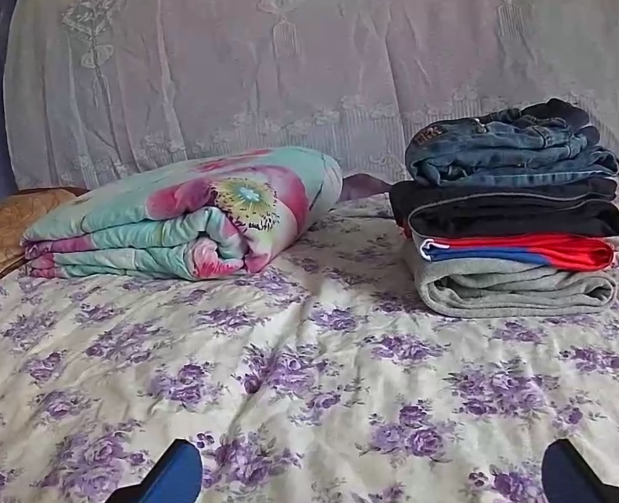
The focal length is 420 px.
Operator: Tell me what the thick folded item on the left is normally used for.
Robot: It looks like a quilt or blanket, which is normally used to keep a person warm in bed.
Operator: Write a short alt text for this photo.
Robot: A folded floral quilt and a stack of folded clothes sit on a bed with a purple flower print.
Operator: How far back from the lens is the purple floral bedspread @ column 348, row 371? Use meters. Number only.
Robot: 0.292
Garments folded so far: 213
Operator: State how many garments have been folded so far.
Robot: 213 garments
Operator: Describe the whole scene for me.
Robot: A bed is covered with a cream sheet printed with purple flowers, and a pale curtain hangs behind it. A folded turquoise and pink floral quilt lies on the left, and a neat pile of folded clothes, including denim, black, red and blue, and grey items, is on the right. Two dark blue gripper tips show at the bottom edge.
